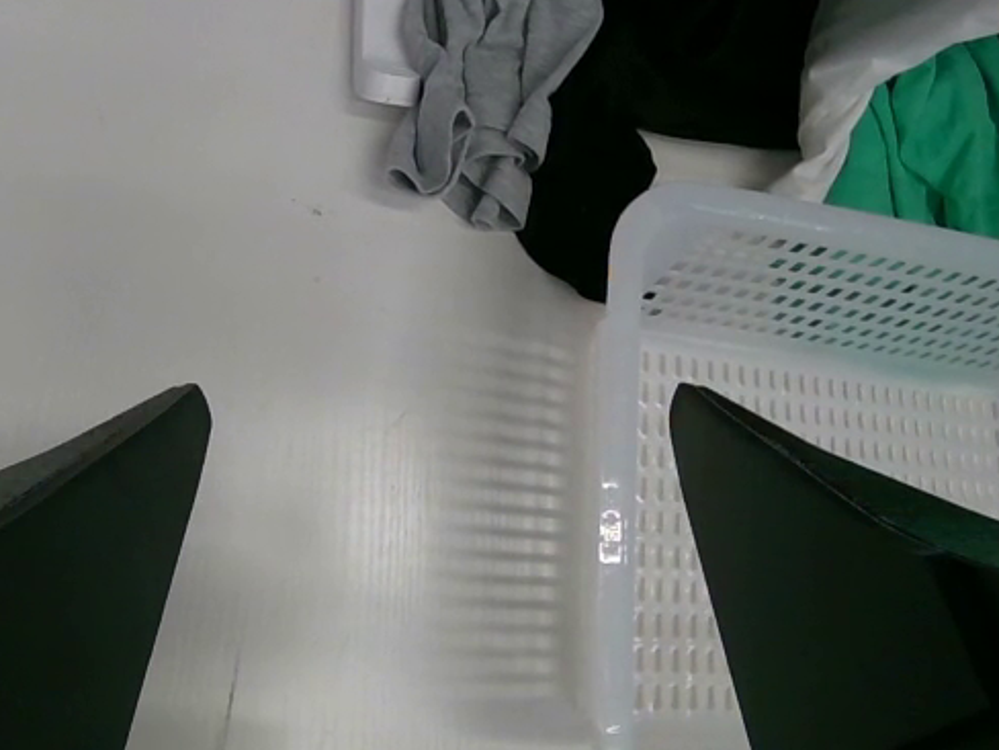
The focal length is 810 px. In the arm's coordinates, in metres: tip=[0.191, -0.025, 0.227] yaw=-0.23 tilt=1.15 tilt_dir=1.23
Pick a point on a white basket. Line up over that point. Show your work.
White basket: pixel (920, 349)
Where the gripper would land: (320, 466)
Gap right in the picture ≈ 0.316 m
Gap up in the picture ≈ 0.065 m
Picture right, in the arm's axes = (cos(yaw), sin(yaw)) = (cos(-0.23), sin(-0.23)) = (0.974, -0.228)
Picture up, in the arm's axes = (-sin(yaw), cos(yaw)) = (0.228, 0.974)
Move = gap right × picture right + gap up × picture up = 0.316 × (0.974, -0.228) + 0.065 × (0.228, 0.974) = (0.323, -0.009) m
Target = tip + move = (0.191, -0.025) + (0.323, -0.009) = (0.514, -0.034) m
Distance to move = √(0.323² + (-0.009)²) = 0.323 m
Lined up before moving (within 0.02 m)? 0.323 ≥ 0.02, so no
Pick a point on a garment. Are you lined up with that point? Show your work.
Garment: pixel (502, 11)
Where the gripper would land: (320, 466)
Gap right in the picture ≈ 0.081 m
Gap up in the picture ≈ 0.228 m
Picture right, in the arm's axes = (cos(yaw), sin(yaw)) = (cos(-0.23), sin(-0.23)) = (0.974, -0.228)
Picture up, in the arm's axes = (-sin(yaw), cos(yaw)) = (0.228, 0.974)
Move = gap right × picture right + gap up × picture up = 0.081 × (0.974, -0.228) + 0.228 × (0.228, 0.974) = (0.131, 0.204) m
Target = tip + move = (0.191, -0.025) + (0.131, 0.204) = (0.322, 0.179) m
Distance to move = √(0.131² + 0.204²) = 0.242 m
Lined up (within 0.02 m)? 0.242 ≥ 0.02, so no
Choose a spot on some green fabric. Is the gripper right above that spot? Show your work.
Green fabric: pixel (961, 144)
Where the gripper would land: (320, 466)
Gap right in the picture ≈ 0.341 m
Gap up in the picture ≈ 0.177 m
Picture right, in the arm's axes = (cos(yaw), sin(yaw)) = (cos(-0.23), sin(-0.23)) = (0.974, -0.228)
Picture up, in the arm's axes = (-sin(yaw), cos(yaw)) = (0.228, 0.974)
Move = gap right × picture right + gap up × picture up = 0.341 × (0.974, -0.228) + 0.177 × (0.228, 0.974) = (0.372, 0.095) m
Target = tip + move = (0.191, -0.025) + (0.372, 0.095) = (0.563, 0.070) m
Distance to move = √(0.372² + 0.095²) = 0.384 m
Lined up (within 0.02 m)? 0.384 ≥ 0.02, so no
